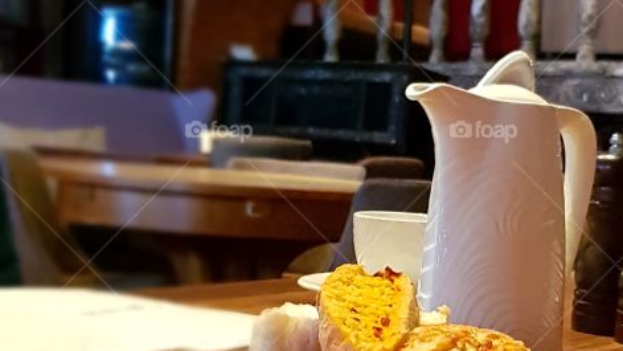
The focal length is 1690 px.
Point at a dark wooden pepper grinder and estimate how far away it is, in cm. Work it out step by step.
Position in the image: (602, 243)
Edge pixels: (590, 334), (617, 134)
Size in the image = sqrt((617 - 590)^2 + (334 - 134)^2) = 202 px
True size ≈ 13.6 cm
Distance from the camera = focal length * true size / size in the image = 1690 * 13.6 / 202 = 113.8 cm
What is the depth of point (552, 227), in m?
1.006
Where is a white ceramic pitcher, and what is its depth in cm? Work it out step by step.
Position in the image: (504, 203)
Edge pixels: (500, 61), (513, 335)
Size in the image = sqrt((513 - 500)^2 + (335 - 61)^2) = 274 px
True size ≈ 16.3 cm
Distance from the camera = focal length * true size / size in the image = 1690 * 16.3 / 274 = 100.5 cm
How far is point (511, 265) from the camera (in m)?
0.996
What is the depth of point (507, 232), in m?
0.995
